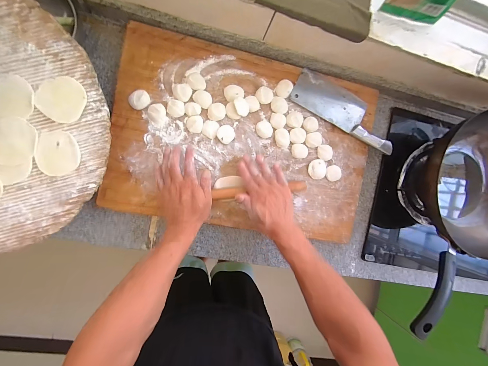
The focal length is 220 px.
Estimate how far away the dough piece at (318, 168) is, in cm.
53.6
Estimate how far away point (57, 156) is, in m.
0.363
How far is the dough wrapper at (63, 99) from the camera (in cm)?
36.3
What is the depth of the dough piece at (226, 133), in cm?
49.9
